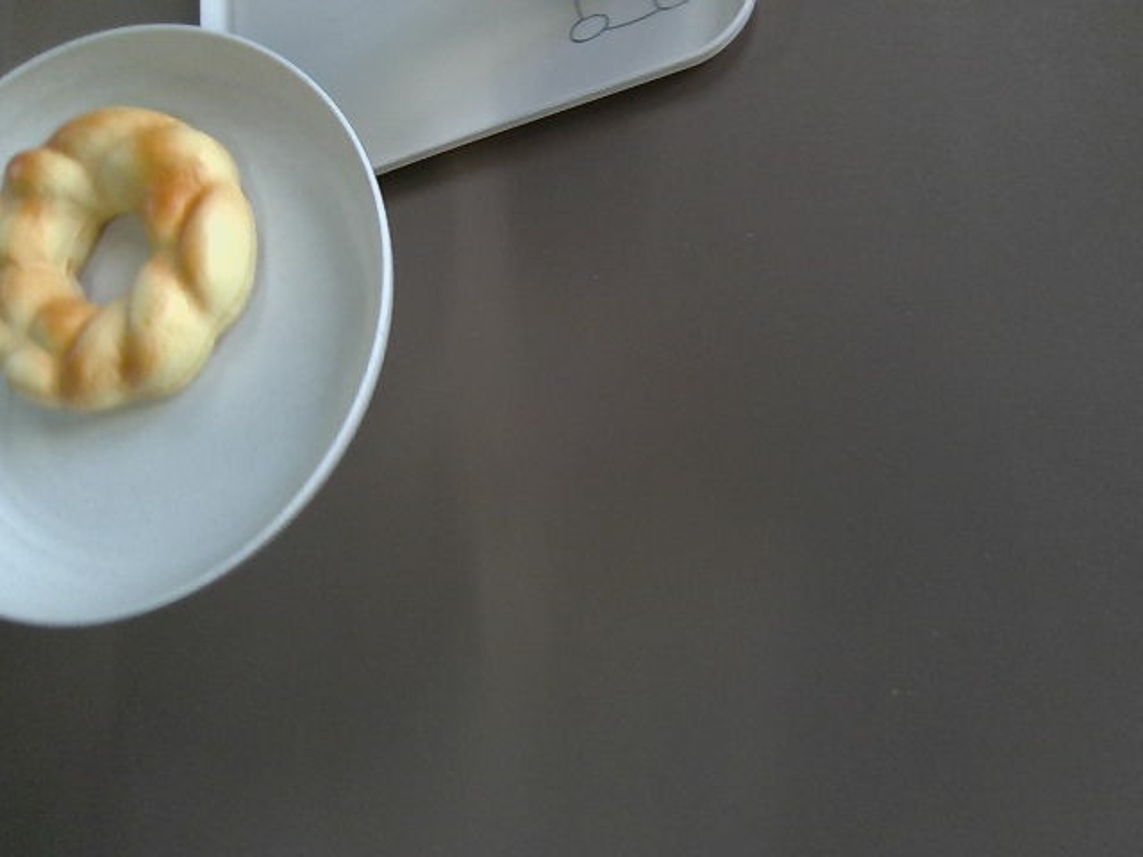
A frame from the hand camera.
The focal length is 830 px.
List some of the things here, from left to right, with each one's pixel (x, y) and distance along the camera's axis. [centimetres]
1. braided bread ring: [58, 347], 25.7 cm
2. white bowl: [131, 511], 25.9 cm
3. white tray: [415, 79], 41.8 cm

